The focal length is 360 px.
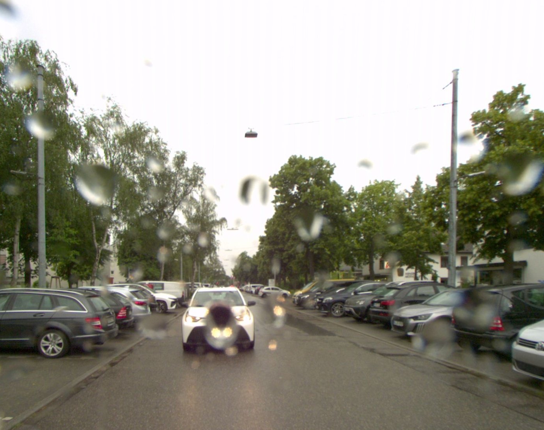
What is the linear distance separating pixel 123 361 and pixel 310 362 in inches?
165

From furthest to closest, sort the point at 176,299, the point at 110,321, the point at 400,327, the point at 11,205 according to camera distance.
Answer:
the point at 176,299, the point at 11,205, the point at 400,327, the point at 110,321

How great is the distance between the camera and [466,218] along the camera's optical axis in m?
18.4

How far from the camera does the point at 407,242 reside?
2776 cm

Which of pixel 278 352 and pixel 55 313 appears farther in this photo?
pixel 278 352

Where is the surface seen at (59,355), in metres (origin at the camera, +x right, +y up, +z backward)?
(-4.44, -2.84, -6.50)

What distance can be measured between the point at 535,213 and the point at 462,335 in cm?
1163

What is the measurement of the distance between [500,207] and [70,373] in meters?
19.3

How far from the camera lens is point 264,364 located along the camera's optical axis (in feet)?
22.9

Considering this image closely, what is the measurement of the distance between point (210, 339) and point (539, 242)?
1881 cm

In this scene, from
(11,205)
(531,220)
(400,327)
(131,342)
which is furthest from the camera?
(531,220)

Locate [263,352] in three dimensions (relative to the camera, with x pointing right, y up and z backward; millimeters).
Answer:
(-236, -3366, -8310)

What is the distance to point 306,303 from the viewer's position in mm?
22826

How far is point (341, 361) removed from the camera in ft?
25.1

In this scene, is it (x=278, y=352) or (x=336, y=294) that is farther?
(x=336, y=294)

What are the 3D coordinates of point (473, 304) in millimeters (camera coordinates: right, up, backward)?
(4331, -1993, -8096)

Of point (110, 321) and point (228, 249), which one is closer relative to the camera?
point (110, 321)

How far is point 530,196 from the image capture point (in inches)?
686

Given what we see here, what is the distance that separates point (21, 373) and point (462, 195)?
19.9 meters

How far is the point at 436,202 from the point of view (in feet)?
71.4

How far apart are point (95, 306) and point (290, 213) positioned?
2886 cm

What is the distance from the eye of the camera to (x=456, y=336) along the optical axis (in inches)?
329

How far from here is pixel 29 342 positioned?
6413mm
